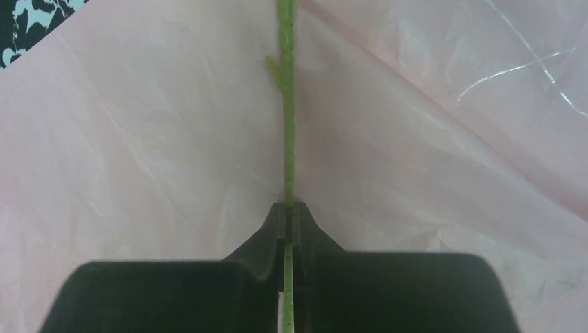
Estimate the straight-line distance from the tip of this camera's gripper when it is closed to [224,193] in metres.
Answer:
0.034

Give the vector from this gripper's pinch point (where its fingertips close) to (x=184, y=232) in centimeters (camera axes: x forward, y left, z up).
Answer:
(1.5, 5.8, -1.5)

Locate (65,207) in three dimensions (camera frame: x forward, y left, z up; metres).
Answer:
(0.173, 0.134, -0.022)

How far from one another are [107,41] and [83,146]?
5.7 centimetres

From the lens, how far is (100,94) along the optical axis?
14.2cm

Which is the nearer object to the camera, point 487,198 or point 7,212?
point 487,198

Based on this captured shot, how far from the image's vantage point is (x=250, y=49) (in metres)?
0.120

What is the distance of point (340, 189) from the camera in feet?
0.452

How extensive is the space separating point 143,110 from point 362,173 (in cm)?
10.5

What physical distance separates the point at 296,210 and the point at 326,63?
0.200ft

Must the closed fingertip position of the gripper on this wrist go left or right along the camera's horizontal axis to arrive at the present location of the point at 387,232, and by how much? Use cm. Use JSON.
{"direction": "right", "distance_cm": 4.6}

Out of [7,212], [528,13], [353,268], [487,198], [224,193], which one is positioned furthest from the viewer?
[7,212]

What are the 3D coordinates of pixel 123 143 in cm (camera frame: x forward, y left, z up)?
(15.0, 8.6, 1.3)

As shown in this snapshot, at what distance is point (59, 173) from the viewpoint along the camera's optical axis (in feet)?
0.542

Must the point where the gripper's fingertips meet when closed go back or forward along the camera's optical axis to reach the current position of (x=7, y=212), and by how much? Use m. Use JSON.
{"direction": "forward", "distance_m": 0.031}

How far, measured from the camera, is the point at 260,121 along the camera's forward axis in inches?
5.18

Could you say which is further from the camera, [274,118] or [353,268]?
[274,118]

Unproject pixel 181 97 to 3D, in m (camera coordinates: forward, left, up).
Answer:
(0.135, 0.051, 0.032)

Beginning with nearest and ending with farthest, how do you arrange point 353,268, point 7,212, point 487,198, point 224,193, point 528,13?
point 353,268, point 528,13, point 487,198, point 224,193, point 7,212

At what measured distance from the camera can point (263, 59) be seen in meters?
0.121

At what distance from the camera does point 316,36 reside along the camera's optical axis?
0.374ft

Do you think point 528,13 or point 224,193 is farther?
point 224,193

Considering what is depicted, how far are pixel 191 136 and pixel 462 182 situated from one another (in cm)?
12.3

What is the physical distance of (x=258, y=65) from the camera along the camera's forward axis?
0.401ft

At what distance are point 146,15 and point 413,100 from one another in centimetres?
11.7

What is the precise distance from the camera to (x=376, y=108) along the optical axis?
0.121m

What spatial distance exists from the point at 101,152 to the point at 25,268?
0.108m
